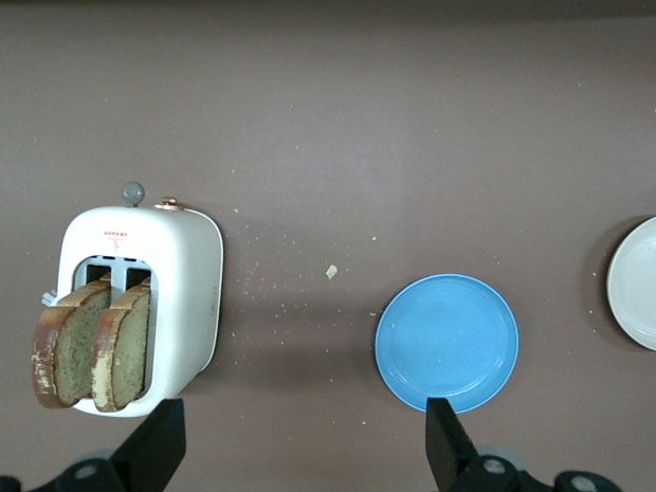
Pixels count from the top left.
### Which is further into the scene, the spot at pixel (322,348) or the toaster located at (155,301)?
spot at pixel (322,348)

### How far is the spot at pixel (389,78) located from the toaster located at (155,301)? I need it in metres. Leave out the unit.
0.414

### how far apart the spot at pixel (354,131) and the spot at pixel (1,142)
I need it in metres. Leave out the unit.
0.491

